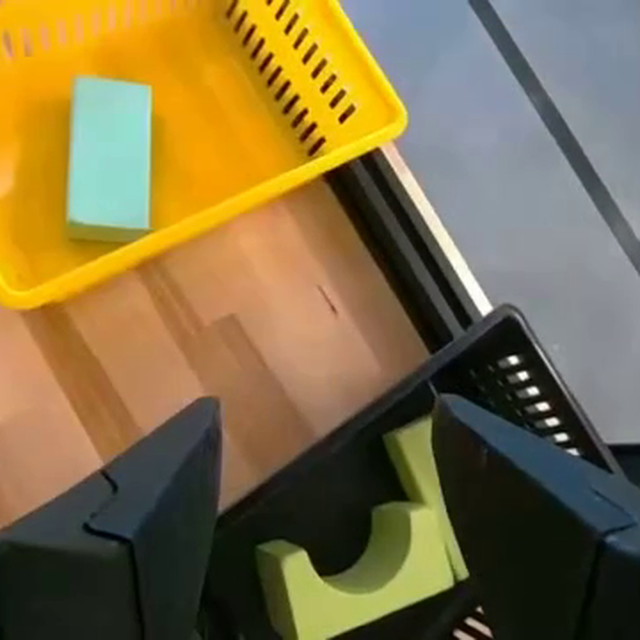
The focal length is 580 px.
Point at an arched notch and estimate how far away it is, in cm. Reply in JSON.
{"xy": [349, 544], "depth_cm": 22.4}
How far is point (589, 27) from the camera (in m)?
1.734
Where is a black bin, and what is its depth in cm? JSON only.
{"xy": [502, 384], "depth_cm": 22.7}
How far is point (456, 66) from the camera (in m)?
1.495
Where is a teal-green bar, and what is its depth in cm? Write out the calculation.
Position in the image: (109, 155)
Edge pixels: (68, 159), (152, 159)
Apparent size = 152 − 68 = 84 px
Physical size ≈ 3.0 cm
Depth = focal length × physical size / apparent size = 580 × 3.0 / 84 = 20.7 cm
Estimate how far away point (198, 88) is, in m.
0.250
